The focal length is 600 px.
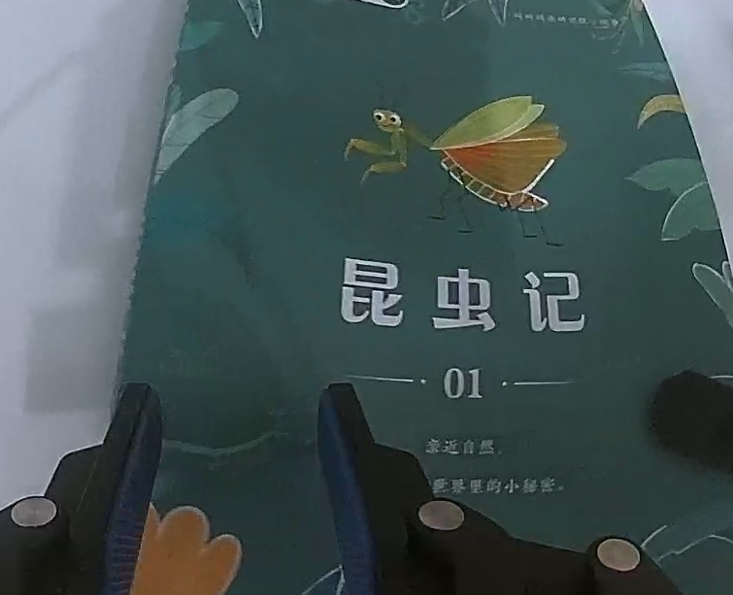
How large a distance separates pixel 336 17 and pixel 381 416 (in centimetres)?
11.9

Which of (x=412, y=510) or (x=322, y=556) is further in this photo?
(x=322, y=556)

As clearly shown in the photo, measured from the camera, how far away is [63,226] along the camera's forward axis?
0.132 m

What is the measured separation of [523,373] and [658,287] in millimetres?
49

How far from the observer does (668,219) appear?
164mm

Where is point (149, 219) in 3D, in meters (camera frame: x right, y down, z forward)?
(-0.052, -0.019, 0.137)

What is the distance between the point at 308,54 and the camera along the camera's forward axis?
0.163m

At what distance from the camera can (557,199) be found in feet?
0.561

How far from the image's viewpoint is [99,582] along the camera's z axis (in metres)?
0.068

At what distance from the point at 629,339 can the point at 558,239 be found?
35 mm

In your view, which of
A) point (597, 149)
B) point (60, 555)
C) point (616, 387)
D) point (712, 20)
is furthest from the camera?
point (712, 20)

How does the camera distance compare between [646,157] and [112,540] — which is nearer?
[112,540]

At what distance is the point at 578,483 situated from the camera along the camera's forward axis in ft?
0.485

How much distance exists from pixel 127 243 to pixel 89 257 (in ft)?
0.033

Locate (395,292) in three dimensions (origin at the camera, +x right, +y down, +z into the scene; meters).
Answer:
(0.007, -0.001, 0.152)

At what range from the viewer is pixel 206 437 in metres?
0.130

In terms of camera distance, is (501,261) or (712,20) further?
(712,20)

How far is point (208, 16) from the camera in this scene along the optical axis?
0.155m

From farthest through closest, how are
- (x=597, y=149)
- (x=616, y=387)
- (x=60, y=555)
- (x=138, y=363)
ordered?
1. (x=597, y=149)
2. (x=616, y=387)
3. (x=138, y=363)
4. (x=60, y=555)

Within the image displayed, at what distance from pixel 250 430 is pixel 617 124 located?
0.145 meters

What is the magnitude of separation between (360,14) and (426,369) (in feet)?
0.364

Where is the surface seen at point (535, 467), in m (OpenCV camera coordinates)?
(0.045, 0.044, 0.148)

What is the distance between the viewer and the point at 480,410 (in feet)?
0.490
